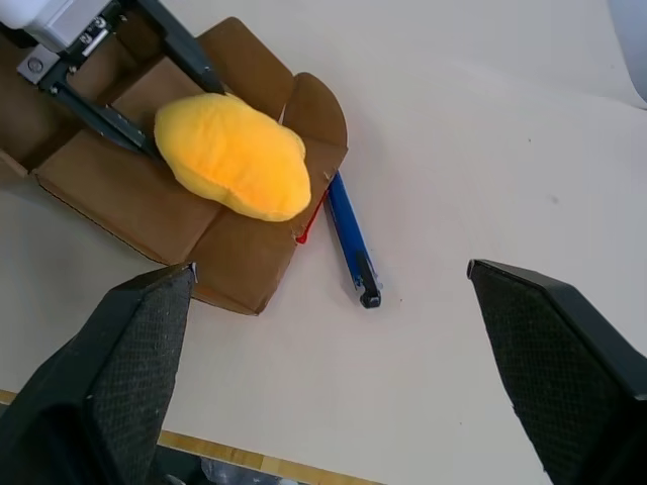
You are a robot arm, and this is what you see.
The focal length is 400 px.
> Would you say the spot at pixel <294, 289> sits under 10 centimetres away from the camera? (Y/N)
N.
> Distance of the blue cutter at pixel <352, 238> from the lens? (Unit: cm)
Approximately 25.9 centimetres.
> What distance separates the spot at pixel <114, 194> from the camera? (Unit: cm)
Approximately 21.4 centimetres.
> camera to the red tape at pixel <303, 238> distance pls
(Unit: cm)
Approximately 25.8 centimetres.
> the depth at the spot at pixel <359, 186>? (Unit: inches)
Approximately 11.6 inches.
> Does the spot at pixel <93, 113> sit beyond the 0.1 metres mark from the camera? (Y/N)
Y.
